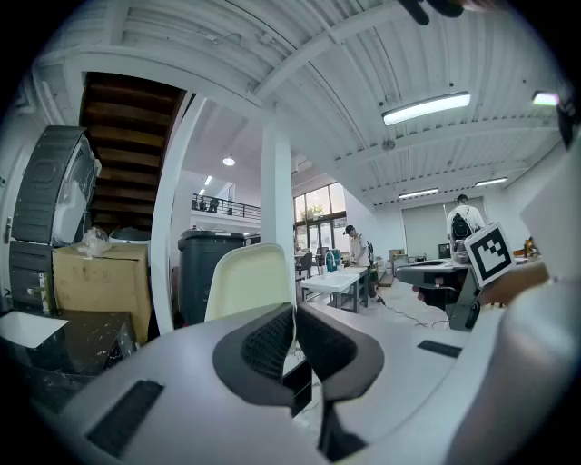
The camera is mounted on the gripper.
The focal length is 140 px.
[request] depth check: pixel <208, 123> beyond the soap dish near <251, 281>?
(A) No
(B) Yes
[reply] B
[request] How much greater is the camera distance to pixel <352, 111> than to pixel <189, 262>?
(A) 0.6 ft
(B) 0.4 ft
(C) 0.9 ft
(D) 1.5 ft
[reply] D
[request] Report the point-to-point distance between the soap dish near <251, 281> and pixel <208, 123>.
(A) 15.8 ft
(B) 5.9 ft
(C) 9.7 ft
[reply] A
